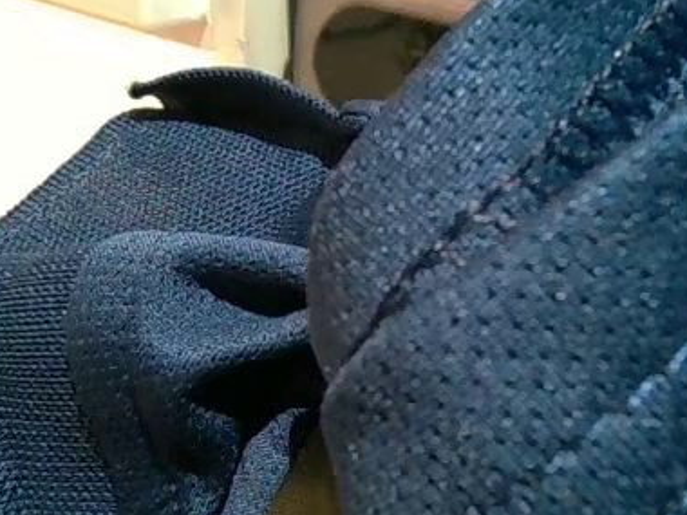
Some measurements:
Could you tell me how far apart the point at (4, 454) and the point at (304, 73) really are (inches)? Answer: I'd say 8.8 inches.
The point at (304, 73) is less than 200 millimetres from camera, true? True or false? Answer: false
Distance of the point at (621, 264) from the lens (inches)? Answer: It's about 2.5 inches away.
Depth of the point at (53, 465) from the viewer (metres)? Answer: Approximately 0.115 metres.
